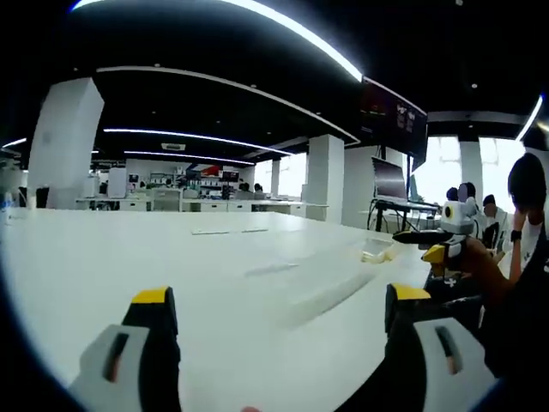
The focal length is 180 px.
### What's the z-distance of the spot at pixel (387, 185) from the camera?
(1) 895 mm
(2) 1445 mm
1

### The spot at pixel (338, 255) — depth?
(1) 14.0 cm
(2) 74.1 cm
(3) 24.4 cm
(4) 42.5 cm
4

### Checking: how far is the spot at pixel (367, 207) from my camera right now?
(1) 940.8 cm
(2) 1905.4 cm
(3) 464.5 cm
3

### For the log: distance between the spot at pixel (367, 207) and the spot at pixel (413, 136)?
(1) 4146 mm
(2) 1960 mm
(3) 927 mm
1

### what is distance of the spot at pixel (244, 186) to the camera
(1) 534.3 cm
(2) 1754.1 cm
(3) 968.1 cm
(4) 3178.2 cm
1

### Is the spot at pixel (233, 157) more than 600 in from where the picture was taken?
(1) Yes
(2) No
2

